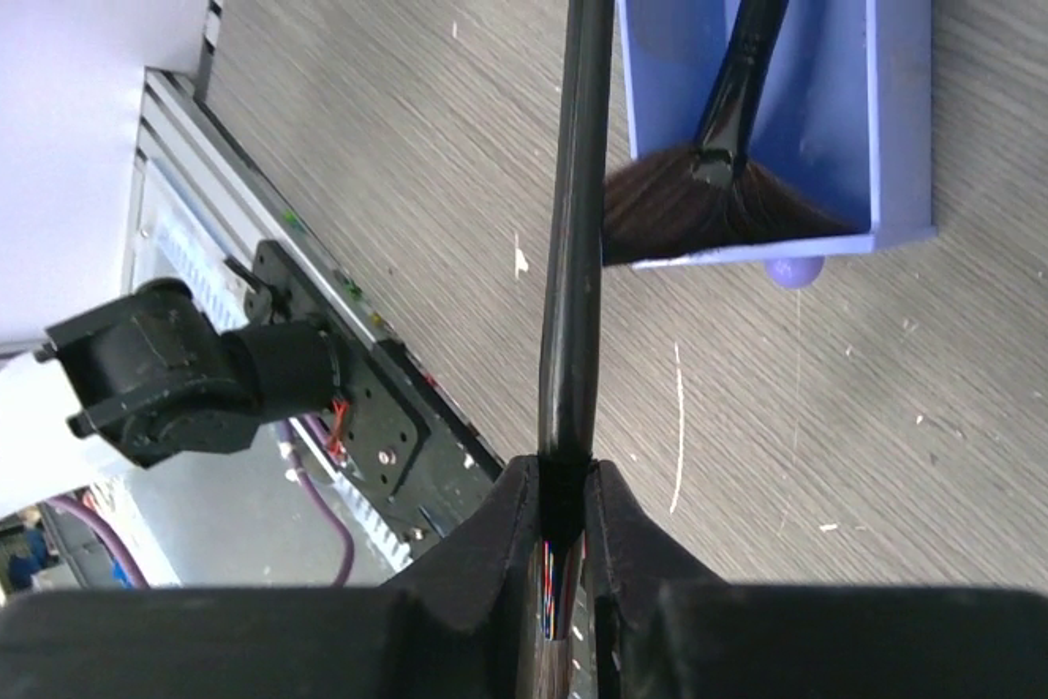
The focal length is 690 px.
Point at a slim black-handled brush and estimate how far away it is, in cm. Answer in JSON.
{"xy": [571, 324], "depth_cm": 13.0}
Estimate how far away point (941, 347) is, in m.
0.23
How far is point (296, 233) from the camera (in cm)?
46.6
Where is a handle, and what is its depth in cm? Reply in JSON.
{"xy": [738, 86], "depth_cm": 20.8}
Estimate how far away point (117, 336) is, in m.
0.35
